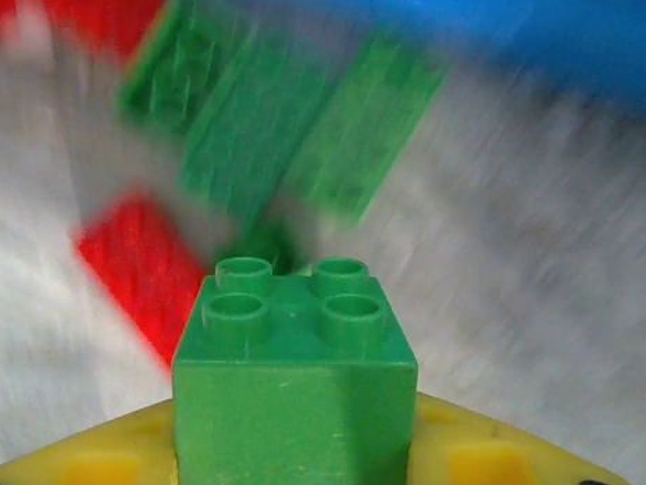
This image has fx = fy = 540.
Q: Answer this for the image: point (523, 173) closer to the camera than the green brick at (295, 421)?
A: no
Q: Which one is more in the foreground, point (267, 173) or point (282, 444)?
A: point (282, 444)
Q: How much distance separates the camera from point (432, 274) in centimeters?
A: 21.3 cm
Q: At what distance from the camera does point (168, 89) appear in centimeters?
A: 18.4 cm
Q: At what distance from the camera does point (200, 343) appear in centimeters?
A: 7.1 cm
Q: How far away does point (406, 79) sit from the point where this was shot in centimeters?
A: 18.8 cm
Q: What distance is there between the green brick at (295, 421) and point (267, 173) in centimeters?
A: 12.5 cm
